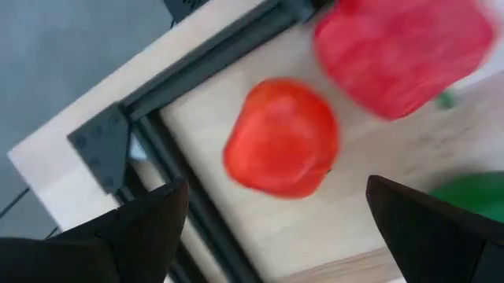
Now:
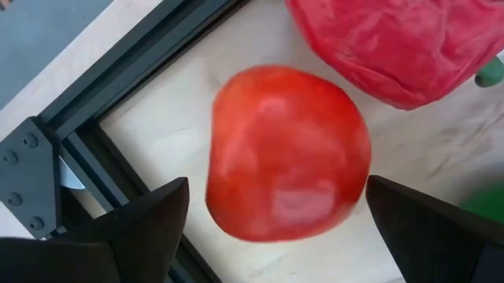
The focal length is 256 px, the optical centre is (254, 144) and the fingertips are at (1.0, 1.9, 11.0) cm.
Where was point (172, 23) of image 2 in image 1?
[226, 46]
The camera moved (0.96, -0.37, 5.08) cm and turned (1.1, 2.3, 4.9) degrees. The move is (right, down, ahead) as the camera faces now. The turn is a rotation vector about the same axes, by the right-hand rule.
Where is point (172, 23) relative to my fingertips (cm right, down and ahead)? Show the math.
Same point in image 1: (226, 46)
Lens distortion: small
Corrected for the turn = (226, 46) rotated by (-1.1, -2.3, -4.9) degrees = (208, 54)
Shift in x = 208 − 172 = 36 px
Pixels from centre = 208 − 254 = -46 px
Depth = (focal length × move right − pixels from centre × move ahead) ÷ shift = (256 × 0.96 − (-46) × 5.08) ÷ 36 = (245.76 − (-233.68)) ÷ 36 = 479.44 ÷ 36 = 13.3 cm
Right of the camera = (x − centre x) × depth ÷ focal length = (172 − 254) × 13.3 ÷ 256 = -4.3 cm
Down from the camera = (y − centre y) × depth ÷ focal length = (23 − 144) × 13.3 ÷ 256 = -6.3 cm
From the fingertips = (right, down, depth) − fingertips = (-4.3, -6.3, 13.3) − (1.0, 1.9, 11.0) = (-5.3, -8.2, 2.3) cm
If I closed now, would that point be between the fingertips? no
